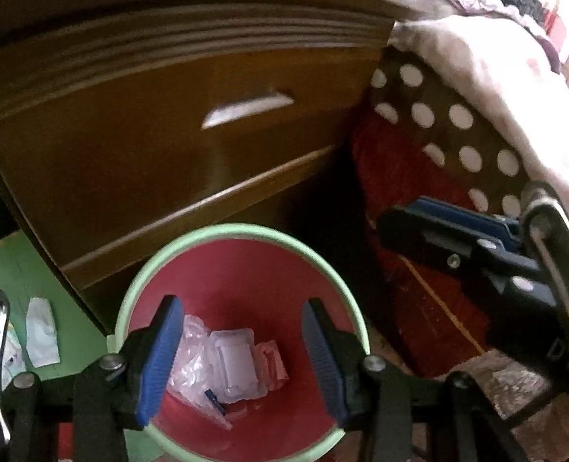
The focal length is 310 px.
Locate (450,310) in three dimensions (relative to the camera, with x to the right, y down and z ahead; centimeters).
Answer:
(25.7, 12.0, 40.8)

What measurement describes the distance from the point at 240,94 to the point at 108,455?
8.99 inches

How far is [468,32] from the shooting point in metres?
0.258

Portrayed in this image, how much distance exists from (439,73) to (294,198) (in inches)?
10.40

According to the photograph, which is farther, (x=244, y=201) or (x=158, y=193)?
(x=244, y=201)

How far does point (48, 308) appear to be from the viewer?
40.6 centimetres

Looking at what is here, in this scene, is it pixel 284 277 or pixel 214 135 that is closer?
pixel 214 135

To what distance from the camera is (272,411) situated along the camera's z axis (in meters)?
0.404

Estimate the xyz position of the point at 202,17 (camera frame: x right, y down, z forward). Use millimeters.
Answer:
(-42, -121, 138)

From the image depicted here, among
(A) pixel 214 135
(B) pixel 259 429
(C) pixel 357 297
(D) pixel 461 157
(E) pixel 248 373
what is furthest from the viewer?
(C) pixel 357 297

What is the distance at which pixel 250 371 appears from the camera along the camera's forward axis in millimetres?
439

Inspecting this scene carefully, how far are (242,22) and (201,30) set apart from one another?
30mm

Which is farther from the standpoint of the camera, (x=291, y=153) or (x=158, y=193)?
(x=291, y=153)

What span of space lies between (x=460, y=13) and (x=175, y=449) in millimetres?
646

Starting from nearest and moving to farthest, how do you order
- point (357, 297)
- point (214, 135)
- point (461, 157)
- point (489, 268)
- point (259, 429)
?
point (489, 268) → point (214, 135) → point (461, 157) → point (259, 429) → point (357, 297)

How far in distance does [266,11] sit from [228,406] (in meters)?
0.490

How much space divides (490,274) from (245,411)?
0.439 m

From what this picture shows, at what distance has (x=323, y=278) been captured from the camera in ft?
1.086

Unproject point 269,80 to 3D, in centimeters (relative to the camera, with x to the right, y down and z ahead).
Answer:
(-0.9, -11.9, 22.3)

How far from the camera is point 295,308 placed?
0.381 metres

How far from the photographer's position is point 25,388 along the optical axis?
0.052 meters

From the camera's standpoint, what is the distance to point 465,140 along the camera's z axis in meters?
0.303

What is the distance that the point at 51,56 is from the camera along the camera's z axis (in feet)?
0.307
